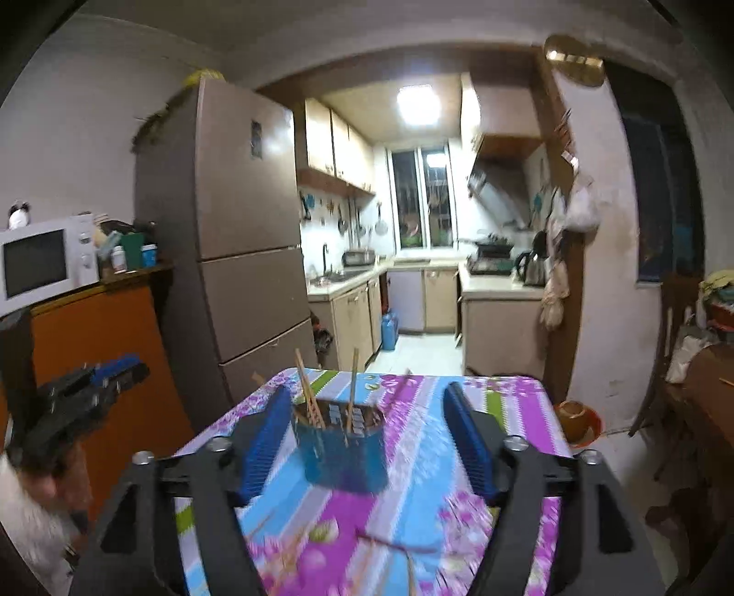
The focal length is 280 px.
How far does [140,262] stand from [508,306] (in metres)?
1.700

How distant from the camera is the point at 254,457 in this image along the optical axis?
8.0cm

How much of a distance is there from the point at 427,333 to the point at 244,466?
316.0 cm

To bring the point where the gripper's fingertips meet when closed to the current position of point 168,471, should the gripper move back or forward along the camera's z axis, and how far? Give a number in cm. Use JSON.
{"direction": "back", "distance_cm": 6.4}

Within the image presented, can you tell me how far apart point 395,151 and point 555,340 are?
2.936 m

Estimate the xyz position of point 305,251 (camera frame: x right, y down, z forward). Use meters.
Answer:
(-0.542, -0.554, 2.479)

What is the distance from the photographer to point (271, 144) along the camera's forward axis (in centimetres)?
98.7

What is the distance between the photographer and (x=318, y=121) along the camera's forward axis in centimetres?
179.5

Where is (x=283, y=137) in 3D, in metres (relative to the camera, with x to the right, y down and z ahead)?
(-0.369, -0.788, 1.058)

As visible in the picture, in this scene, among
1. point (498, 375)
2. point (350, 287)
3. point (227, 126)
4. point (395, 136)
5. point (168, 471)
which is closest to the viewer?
point (168, 471)

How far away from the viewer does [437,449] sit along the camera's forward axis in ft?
1.525

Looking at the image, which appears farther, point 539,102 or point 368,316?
point 368,316

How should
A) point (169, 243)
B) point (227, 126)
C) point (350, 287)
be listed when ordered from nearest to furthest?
point (227, 126) → point (169, 243) → point (350, 287)

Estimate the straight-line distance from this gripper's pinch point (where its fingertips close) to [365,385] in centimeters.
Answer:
63.1

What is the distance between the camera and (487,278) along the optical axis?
1.778 metres

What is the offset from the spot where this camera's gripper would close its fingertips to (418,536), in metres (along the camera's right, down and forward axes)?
(0.070, 0.267, 0.161)

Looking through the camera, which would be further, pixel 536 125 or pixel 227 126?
pixel 536 125

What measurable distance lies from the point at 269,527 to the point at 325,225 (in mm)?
2799

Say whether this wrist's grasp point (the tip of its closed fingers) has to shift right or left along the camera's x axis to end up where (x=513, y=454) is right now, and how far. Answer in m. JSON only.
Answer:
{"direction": "right", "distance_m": 0.047}

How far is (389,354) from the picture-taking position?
8.848 feet

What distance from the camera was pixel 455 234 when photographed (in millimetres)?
3230

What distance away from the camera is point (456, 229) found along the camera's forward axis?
3.200 meters

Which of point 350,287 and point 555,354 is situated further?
point 350,287

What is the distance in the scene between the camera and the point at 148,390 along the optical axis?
30.21 inches

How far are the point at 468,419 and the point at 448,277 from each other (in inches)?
113.16

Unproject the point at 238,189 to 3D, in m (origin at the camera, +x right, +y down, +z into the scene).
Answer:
(-0.454, -0.442, 0.869)

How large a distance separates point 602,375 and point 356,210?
122.05 inches
